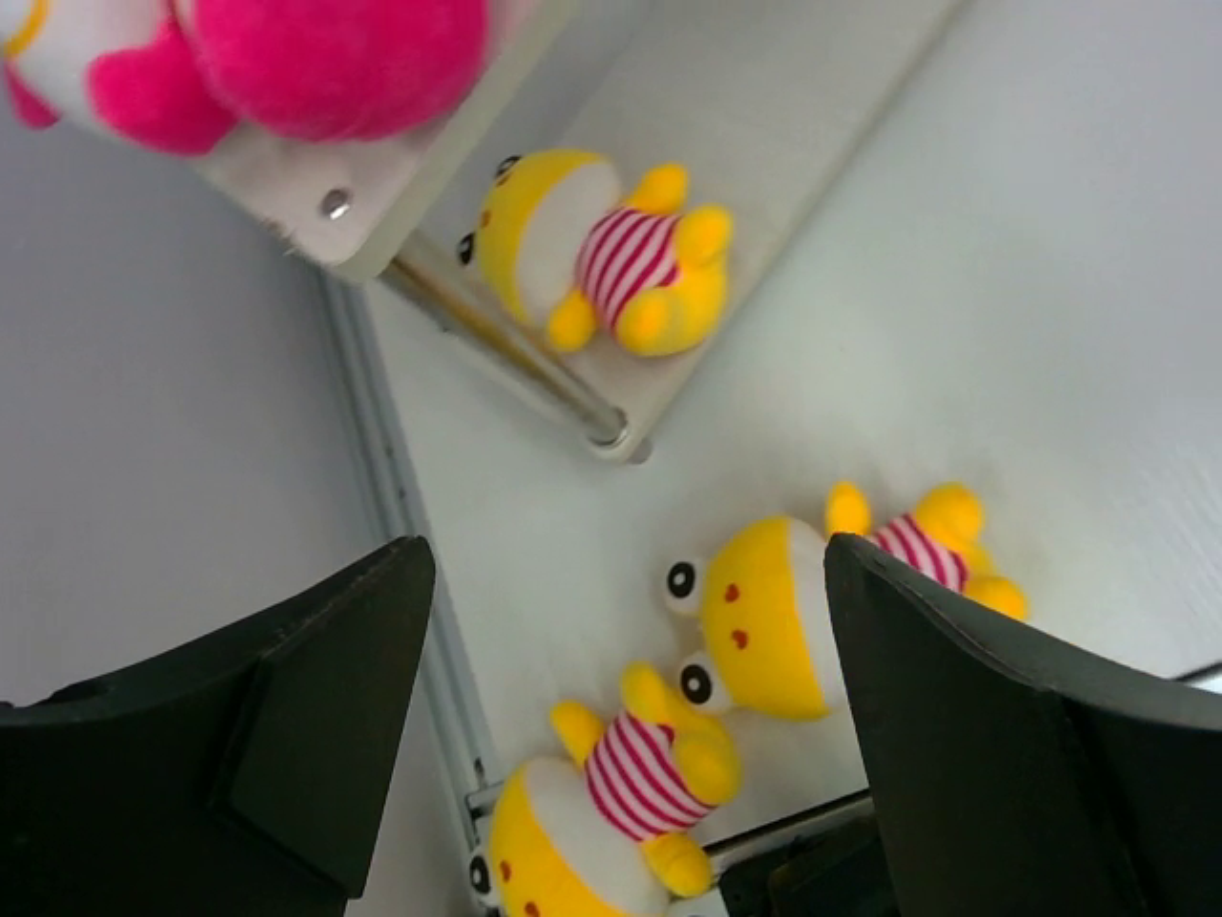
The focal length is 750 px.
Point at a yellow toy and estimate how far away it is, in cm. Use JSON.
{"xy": [579, 256], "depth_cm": 47.5}
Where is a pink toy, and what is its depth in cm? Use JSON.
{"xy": [167, 75], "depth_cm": 21.9}
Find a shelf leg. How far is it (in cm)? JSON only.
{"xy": [426, 276], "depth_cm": 29.0}
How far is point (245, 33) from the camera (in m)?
0.177
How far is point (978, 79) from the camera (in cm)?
55.1
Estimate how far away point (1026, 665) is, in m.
0.082
